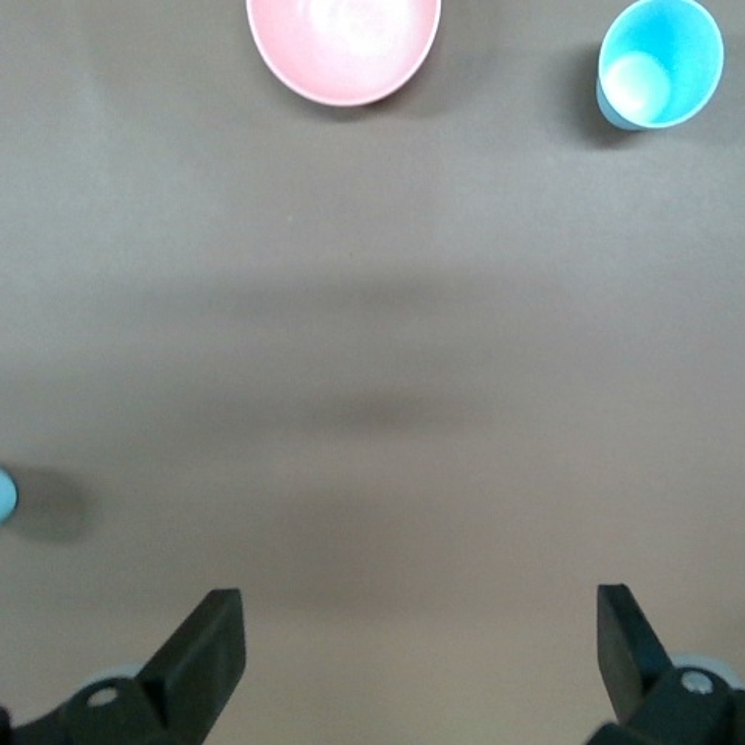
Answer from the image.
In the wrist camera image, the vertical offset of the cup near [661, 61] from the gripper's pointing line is 254 mm up.
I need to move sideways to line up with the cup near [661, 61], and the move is 157 mm to the right.
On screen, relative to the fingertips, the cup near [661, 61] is higher.
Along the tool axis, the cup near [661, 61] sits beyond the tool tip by 296 mm.
